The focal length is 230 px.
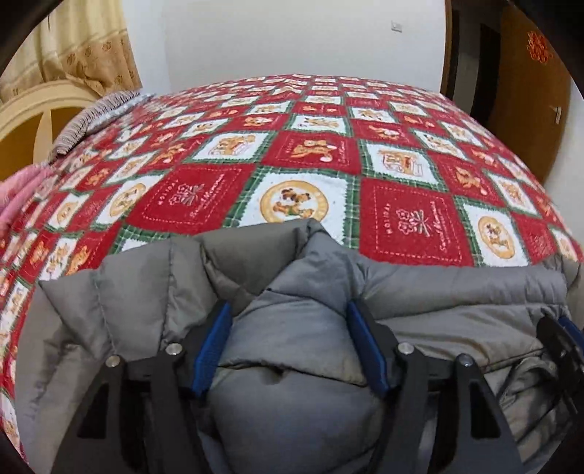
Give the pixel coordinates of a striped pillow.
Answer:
(91, 117)

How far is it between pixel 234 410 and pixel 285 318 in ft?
0.158

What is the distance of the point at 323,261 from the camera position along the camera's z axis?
11.9 centimetres

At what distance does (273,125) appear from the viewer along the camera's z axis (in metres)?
0.285

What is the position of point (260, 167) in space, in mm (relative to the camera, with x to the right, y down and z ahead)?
(-24, -79, 204)

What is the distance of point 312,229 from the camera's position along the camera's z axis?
0.132 metres

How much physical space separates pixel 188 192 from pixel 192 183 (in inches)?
0.57

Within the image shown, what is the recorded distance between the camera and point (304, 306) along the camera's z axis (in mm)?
105

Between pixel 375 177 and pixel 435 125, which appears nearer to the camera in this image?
pixel 375 177

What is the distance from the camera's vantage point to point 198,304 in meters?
0.105

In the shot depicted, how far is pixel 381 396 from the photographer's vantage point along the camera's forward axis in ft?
0.203

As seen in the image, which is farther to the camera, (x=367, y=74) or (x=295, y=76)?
(x=367, y=74)

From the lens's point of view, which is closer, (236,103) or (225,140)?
(225,140)

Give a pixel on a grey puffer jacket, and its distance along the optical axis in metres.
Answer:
[146, 299], 0.105 metres

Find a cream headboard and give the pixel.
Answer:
(33,120)

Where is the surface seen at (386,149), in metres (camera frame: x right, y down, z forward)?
(0.120, -0.119, 0.231)

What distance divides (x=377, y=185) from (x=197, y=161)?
0.191 meters

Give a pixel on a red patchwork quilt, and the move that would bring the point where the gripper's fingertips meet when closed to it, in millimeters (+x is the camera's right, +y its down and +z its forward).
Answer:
(292,146), offset (8, -150, 103)

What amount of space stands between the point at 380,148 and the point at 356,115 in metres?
0.145

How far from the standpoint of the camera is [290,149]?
228 mm

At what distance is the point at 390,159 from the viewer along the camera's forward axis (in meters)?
0.215
